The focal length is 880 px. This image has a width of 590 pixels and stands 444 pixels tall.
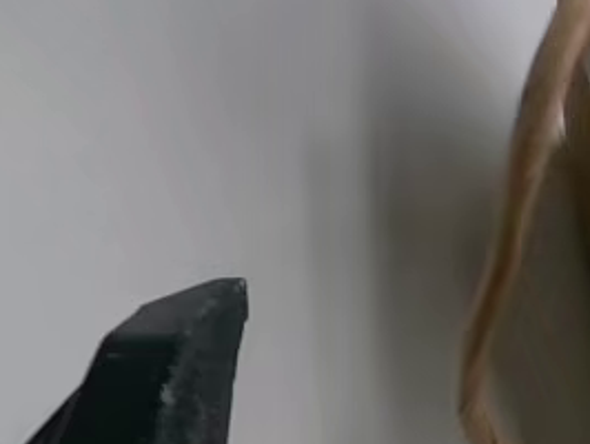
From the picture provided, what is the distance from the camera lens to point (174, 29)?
0.663 ft

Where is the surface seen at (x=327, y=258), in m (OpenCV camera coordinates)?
(0.007, 0.008, 0.195)

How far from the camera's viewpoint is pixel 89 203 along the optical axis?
0.167 meters

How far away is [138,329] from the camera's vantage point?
80 mm

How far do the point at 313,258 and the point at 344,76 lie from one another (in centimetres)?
6.0

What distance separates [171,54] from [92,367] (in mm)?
133

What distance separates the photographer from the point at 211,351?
86 mm

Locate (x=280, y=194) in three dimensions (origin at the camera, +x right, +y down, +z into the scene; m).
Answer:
(-0.003, -0.006, 0.196)

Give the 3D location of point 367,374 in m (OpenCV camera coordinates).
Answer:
(0.015, 0.032, 0.185)

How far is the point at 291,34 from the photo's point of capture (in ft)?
0.741

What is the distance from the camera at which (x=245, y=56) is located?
211 millimetres

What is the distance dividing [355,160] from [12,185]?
87mm

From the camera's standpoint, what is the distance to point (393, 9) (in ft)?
0.845

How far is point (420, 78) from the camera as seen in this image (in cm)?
24.9

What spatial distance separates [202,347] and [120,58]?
11.9cm

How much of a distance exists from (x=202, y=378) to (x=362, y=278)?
0.389ft

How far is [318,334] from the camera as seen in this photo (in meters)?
0.183
